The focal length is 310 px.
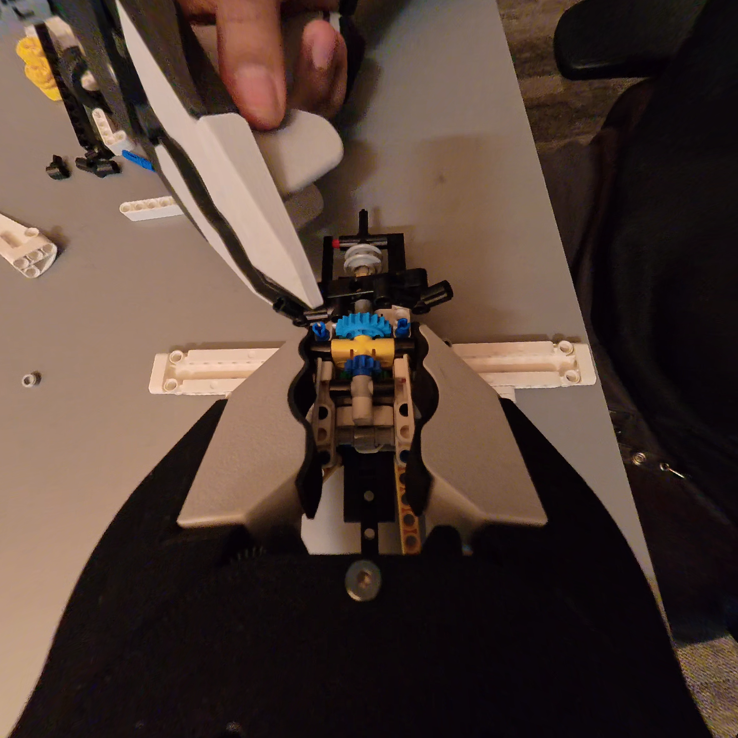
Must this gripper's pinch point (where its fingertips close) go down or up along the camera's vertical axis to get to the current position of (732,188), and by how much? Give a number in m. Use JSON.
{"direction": "up", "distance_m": 0.084}

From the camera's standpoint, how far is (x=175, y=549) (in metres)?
0.058

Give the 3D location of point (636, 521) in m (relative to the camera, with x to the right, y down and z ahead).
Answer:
(0.134, 0.076, 0.156)

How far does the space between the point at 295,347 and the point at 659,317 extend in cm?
23.2

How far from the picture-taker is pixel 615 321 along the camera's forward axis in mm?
218

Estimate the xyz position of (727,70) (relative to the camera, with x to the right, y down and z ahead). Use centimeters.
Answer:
(19.3, -16.0, 16.6)

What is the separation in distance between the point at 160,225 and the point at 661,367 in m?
0.337

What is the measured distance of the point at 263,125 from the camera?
0.112m

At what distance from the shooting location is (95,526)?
165mm

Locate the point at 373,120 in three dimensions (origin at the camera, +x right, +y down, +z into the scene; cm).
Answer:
(0.3, -16.4, 20.4)

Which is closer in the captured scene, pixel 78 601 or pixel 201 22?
pixel 78 601

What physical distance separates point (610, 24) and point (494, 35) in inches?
6.70

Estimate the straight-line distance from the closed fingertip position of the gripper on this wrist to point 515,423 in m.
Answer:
0.083

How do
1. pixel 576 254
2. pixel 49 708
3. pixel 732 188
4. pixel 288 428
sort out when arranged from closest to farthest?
1. pixel 49 708
2. pixel 288 428
3. pixel 732 188
4. pixel 576 254

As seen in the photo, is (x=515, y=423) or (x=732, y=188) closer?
(x=515, y=423)

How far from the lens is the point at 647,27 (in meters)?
0.275

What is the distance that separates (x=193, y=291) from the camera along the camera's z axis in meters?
0.187

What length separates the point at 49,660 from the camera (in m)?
0.048

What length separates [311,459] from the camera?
0.075 metres

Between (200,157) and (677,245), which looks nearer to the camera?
(200,157)

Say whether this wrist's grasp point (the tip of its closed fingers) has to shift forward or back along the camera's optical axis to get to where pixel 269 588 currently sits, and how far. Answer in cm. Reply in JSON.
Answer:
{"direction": "back", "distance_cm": 10.4}

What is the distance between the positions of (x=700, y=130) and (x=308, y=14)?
0.224m

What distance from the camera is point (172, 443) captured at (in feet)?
0.563

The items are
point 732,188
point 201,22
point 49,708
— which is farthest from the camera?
point 732,188

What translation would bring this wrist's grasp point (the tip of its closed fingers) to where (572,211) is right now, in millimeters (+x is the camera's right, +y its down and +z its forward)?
(156, -107, 85)

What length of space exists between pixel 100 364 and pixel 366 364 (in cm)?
16.8

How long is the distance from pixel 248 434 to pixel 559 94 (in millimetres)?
1454
